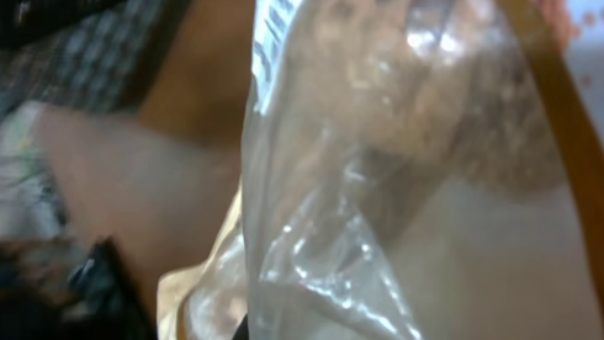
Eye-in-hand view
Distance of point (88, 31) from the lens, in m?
Roughly 0.473 m.
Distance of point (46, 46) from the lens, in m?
Roughly 0.451 m.
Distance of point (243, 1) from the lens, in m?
Roughly 0.501 m.
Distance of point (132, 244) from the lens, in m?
Roughly 0.527 m.
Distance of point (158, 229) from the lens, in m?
Roughly 0.502 m.
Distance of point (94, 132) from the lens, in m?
Roughly 0.655 m.
